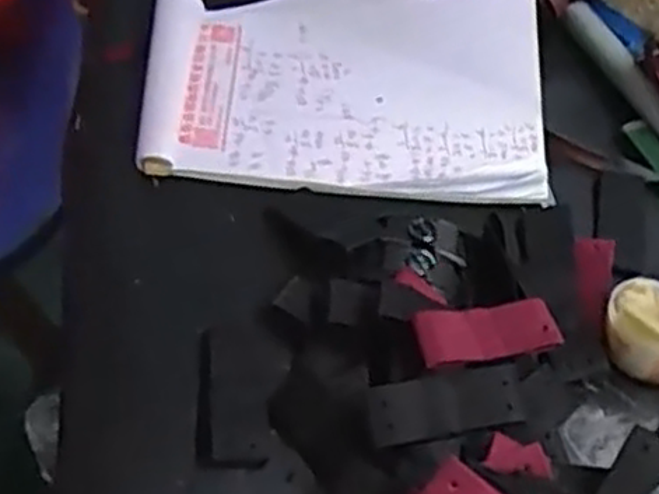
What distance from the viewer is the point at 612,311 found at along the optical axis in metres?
0.45

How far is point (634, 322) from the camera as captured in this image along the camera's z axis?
43.3 cm

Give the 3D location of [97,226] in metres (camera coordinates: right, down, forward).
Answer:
(-0.124, -0.012, 0.525)

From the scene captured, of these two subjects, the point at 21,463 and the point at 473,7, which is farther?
the point at 21,463

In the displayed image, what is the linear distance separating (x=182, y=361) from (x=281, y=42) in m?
0.21

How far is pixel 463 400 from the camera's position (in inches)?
16.06

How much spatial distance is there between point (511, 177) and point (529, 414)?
0.481ft

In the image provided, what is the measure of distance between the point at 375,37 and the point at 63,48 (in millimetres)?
377

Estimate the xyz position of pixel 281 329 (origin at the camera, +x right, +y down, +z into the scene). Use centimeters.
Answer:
(-2.2, 3.8, 45.3)

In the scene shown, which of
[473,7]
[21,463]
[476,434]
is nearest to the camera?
[476,434]

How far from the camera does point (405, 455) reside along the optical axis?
0.39 m

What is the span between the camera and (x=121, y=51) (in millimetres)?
556

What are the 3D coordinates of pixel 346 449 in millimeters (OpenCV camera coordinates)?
(7, 83, 400)

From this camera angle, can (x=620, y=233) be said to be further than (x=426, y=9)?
No

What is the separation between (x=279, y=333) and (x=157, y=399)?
2.45 inches

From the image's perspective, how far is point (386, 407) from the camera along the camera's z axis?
40.6 centimetres

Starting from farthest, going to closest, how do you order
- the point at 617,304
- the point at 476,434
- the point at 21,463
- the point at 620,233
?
1. the point at 21,463
2. the point at 620,233
3. the point at 617,304
4. the point at 476,434

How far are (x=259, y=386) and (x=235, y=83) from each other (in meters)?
0.19

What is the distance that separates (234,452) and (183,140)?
0.592 feet

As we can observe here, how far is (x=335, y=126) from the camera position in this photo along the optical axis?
0.53 metres

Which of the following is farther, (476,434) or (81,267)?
(81,267)

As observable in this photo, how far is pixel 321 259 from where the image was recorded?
18.19 inches

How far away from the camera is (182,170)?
51.1 centimetres
